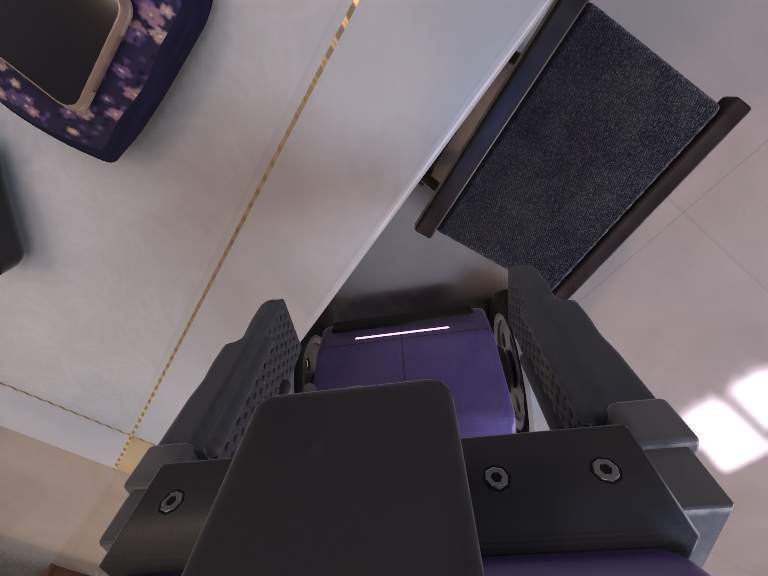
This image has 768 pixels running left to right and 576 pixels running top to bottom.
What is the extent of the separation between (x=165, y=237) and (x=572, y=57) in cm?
45.4

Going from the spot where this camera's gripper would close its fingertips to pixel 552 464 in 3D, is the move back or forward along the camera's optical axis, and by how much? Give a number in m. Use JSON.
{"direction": "back", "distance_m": 0.096}

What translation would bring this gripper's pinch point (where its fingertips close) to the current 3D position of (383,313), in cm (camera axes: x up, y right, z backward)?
(-5.5, -0.7, -75.1)

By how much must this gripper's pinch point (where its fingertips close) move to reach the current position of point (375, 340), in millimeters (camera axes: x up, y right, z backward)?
(-93, -22, -543)

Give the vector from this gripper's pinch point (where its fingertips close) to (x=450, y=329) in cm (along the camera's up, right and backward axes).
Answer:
(-7.0, 12.2, -53.1)

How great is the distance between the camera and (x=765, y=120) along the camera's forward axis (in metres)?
0.667

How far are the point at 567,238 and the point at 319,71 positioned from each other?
0.395 meters

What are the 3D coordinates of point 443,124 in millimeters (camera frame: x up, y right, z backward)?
(119, 43, -261)

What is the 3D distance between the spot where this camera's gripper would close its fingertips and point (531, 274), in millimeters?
57

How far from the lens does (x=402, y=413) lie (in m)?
0.050

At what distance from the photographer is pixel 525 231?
0.491 meters

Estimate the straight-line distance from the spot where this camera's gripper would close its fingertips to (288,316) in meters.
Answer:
0.048

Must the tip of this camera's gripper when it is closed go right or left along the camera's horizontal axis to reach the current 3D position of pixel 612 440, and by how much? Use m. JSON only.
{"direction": "right", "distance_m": 0.035}

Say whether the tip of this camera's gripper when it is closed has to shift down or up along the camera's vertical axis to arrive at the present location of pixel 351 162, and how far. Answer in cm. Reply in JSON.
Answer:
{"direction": "up", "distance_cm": 10.7}

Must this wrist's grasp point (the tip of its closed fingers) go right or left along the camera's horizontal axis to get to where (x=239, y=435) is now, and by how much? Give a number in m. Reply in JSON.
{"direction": "left", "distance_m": 0.049}

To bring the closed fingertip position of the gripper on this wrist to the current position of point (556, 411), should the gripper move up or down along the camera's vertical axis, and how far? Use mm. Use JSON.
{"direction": "down", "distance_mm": 27}

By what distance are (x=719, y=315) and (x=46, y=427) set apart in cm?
131.8

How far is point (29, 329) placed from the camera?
1.213 ft

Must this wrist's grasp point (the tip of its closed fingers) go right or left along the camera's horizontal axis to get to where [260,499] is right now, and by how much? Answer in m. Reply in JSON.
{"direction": "left", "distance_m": 0.020}

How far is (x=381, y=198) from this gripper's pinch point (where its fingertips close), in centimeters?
15.5
